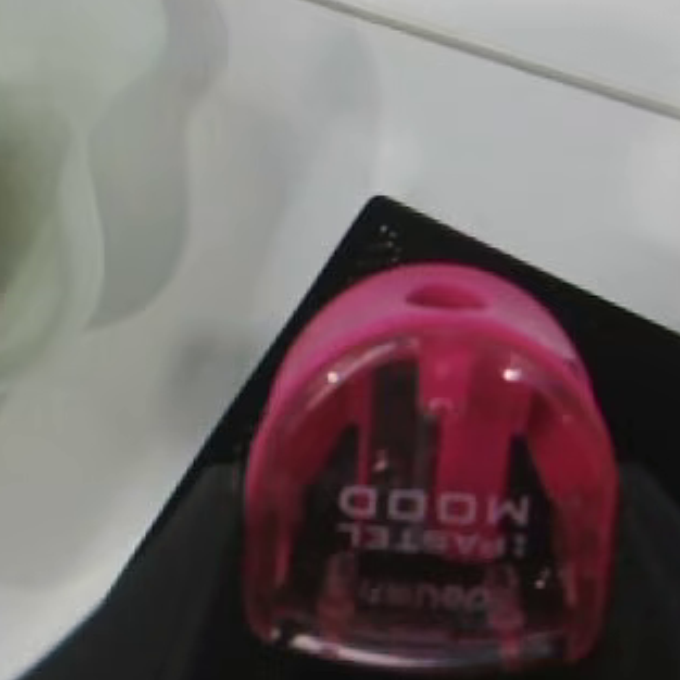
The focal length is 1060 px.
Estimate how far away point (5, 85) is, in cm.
29.9
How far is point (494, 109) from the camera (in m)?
0.28
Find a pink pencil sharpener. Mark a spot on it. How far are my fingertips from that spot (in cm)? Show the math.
Where the fingertips would meet: at (417, 493), depth ~ 12.1 cm
Pink pencil sharpener: at (431, 474), depth ~ 9.9 cm
Forward = object depth - fingertip depth = 9.9 - 12.1 = -2.2 cm
Right of the fingertips ~ 0.2 cm
Down from the fingertips ~ -0.6 cm
Distance = sqrt(forward**2 + right**2 + down**2) = sqrt((-2.2)**2 + 0.2**2 + (-0.6)**2) = 2.3 cm
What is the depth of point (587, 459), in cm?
10.0
